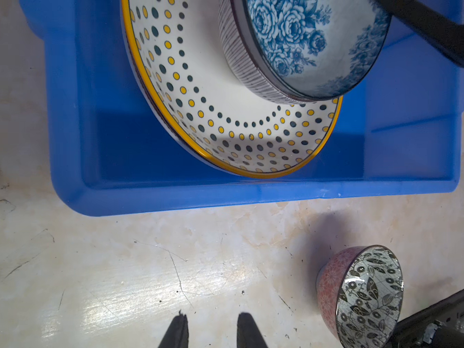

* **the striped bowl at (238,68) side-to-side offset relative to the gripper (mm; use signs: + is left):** -22
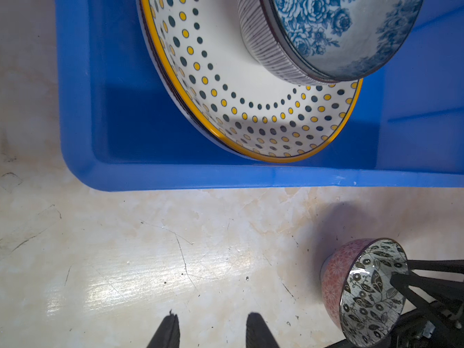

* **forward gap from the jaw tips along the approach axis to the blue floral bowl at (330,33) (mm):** 147
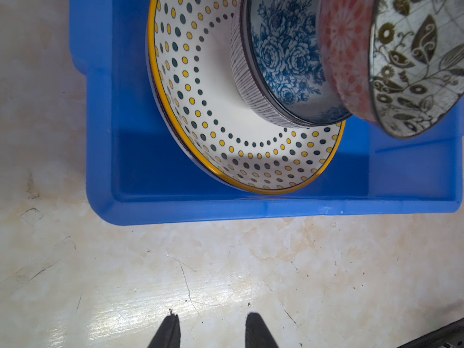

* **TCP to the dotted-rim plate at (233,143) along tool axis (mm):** 150
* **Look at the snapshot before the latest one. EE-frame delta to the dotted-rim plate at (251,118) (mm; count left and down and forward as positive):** -38, -56, 140
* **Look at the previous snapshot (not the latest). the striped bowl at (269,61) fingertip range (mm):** 150
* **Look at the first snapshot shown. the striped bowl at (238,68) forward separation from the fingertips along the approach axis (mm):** 120
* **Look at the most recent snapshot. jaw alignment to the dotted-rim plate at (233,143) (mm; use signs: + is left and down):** -25, -34
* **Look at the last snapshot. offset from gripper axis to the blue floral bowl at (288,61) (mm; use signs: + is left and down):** -49, -94
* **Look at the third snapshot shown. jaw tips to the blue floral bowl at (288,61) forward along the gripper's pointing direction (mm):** 96
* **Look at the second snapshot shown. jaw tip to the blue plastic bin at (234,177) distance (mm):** 72
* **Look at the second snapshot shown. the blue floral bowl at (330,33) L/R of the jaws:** right
